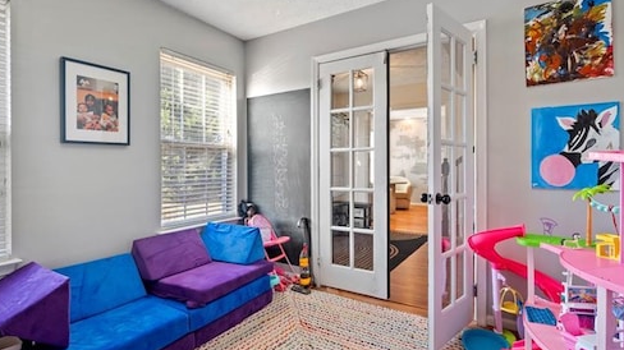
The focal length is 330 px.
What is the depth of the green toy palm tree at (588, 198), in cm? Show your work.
Edge pixels: (606, 184), (586, 245)
Actual span ≈ 33.1 cm
Span in pixels = √((606 - 586)² + (245 - 184)²) = 64 px
Depth = focal length · actual span / span in pixels = 330 · 33.1 / 64 = 170.7 cm
